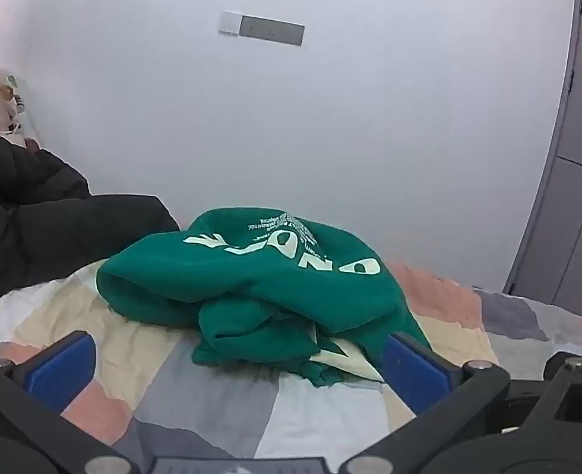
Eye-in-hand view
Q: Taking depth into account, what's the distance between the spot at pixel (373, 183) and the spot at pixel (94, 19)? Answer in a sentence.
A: The distance is about 1.45 m.
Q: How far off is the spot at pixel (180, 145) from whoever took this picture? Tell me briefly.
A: About 1.87 m from the camera.
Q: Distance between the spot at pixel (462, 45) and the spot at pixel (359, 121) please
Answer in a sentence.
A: The distance is about 0.60 m.
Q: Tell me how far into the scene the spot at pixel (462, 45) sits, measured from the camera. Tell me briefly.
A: 1.74 m from the camera.
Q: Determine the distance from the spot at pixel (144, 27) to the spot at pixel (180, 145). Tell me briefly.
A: Approximately 0.56 m.
